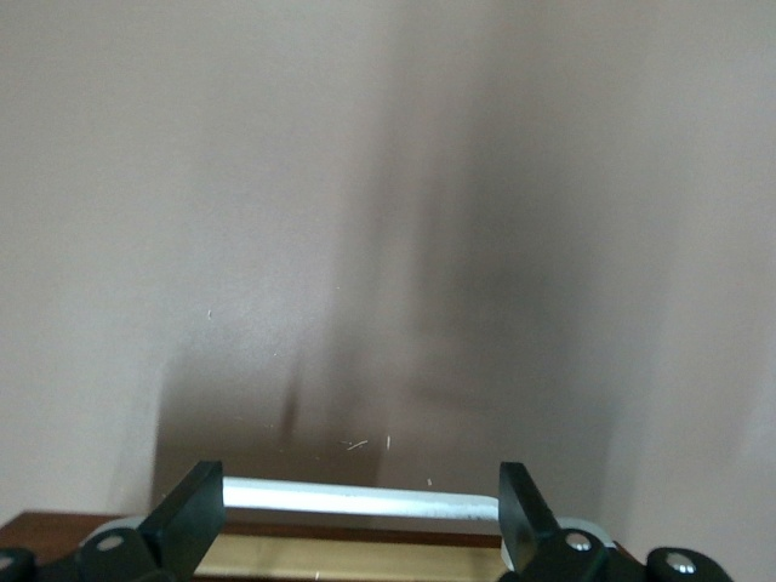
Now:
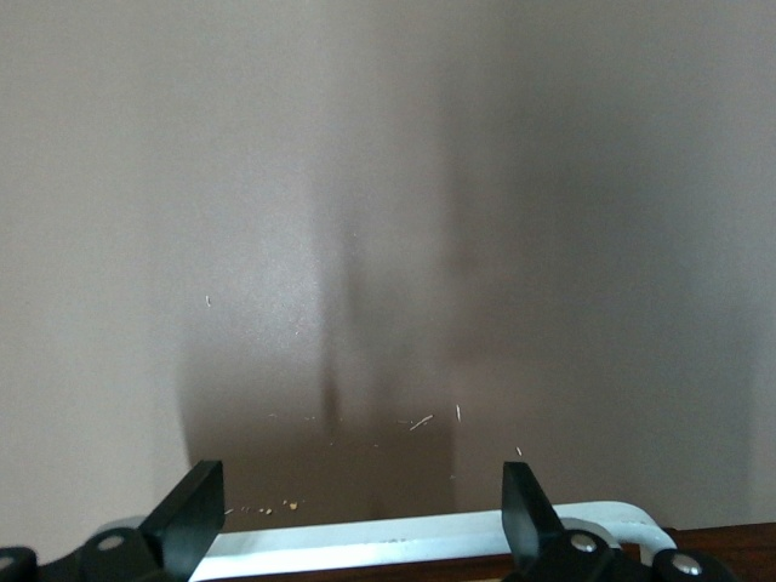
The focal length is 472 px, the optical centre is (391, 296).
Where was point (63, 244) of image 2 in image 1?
[100, 244]
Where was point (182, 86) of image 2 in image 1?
[233, 149]
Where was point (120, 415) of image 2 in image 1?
[106, 395]
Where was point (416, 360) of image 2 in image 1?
[364, 394]
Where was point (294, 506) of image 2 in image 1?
hidden
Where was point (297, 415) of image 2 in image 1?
[259, 421]
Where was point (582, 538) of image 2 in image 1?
on the gripper
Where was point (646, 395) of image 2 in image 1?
[532, 453]
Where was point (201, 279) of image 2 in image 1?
[209, 296]
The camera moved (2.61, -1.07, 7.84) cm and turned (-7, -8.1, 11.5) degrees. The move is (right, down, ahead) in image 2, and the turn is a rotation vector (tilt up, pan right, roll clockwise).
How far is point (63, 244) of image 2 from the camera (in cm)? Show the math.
In image 1: (100, 244)
Lens distortion: small
Corrected for the turn = (100, 244) rotated by (7, 8.1, -11.5) degrees = (172, 241)
Shift in x = 172 - 63 = 109 px
Pixels from centre = 172 - 391 = -219 px
Depth = (focal length · move right - pixels from centre · move ahead) / shift = (472 · 2.61 - (-219) · 7.84) / 109 = (1231.92 - (-1716.96)) / 109 = 2948.88 / 109 = 27.1 cm
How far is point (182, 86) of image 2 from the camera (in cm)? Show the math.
In image 1: (233, 149)
Lens distortion: small
Corrected for the turn = (233, 149) rotated by (7, 8.1, -11.5) degrees = (268, 119)
Shift in x = 268 - 182 = 86 px
Pixels from centre = 268 - 391 = -123 px
Depth = (focal length · move right - pixels from centre · move ahead) / shift = (472 · 2.61 - (-123) · 7.84) / 86 = (1231.92 - (-964.32)) / 86 = 2196.24 / 86 = 25.5 cm
